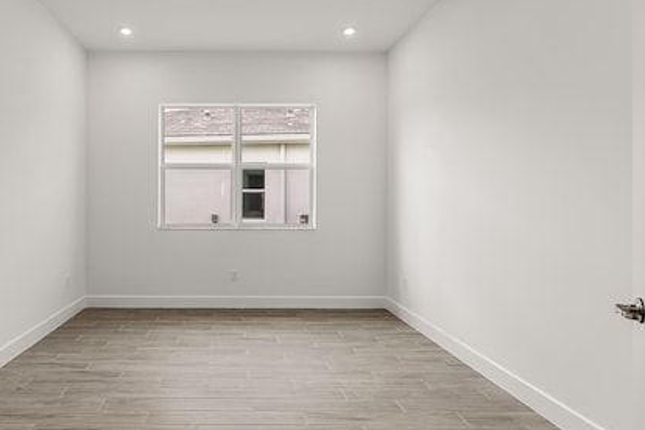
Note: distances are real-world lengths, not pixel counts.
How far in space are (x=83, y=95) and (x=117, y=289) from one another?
215 cm

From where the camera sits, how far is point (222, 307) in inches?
244

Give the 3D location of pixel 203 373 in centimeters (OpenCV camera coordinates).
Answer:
(-82, 108, 379)

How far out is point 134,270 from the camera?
6084 mm

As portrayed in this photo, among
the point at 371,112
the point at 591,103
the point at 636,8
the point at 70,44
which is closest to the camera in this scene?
the point at 636,8

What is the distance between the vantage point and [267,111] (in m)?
6.49

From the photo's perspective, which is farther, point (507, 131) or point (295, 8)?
point (295, 8)

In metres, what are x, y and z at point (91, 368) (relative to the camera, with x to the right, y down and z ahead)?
(-1.62, 1.08, 3.79)

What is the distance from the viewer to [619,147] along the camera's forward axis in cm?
265

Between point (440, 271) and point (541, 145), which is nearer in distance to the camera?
point (541, 145)

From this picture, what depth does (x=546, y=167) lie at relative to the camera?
10.6 feet

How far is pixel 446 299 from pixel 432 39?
2.22 m

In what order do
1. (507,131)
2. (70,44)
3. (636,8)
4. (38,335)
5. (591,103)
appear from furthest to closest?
(70,44) → (38,335) → (507,131) → (591,103) → (636,8)

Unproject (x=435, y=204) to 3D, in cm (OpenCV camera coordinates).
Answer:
(95, -9, 497)

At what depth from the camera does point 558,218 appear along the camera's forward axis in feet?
10.2

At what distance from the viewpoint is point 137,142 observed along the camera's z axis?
6071mm

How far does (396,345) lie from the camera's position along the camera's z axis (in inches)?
188

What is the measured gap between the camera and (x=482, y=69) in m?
4.00

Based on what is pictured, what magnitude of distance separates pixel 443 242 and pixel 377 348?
3.36 feet

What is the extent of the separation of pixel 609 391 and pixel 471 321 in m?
1.52

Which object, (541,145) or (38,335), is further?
(38,335)

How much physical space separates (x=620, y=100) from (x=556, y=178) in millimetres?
589

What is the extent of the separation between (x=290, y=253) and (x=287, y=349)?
1.93 m
